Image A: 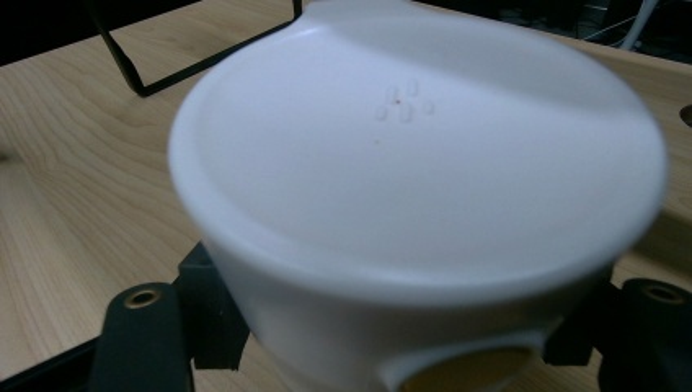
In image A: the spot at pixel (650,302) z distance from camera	6.5 cm
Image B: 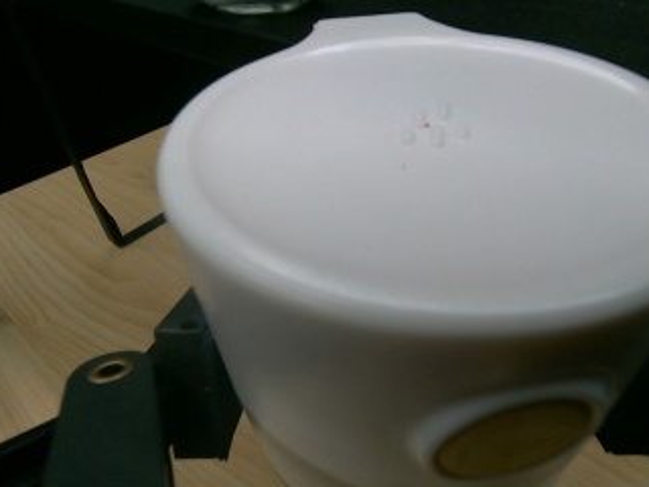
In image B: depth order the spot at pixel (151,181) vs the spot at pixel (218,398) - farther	The spot at pixel (151,181)
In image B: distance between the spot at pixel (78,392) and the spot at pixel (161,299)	29.1 cm
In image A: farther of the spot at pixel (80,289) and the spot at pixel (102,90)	The spot at pixel (102,90)
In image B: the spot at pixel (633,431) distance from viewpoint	7.3 cm
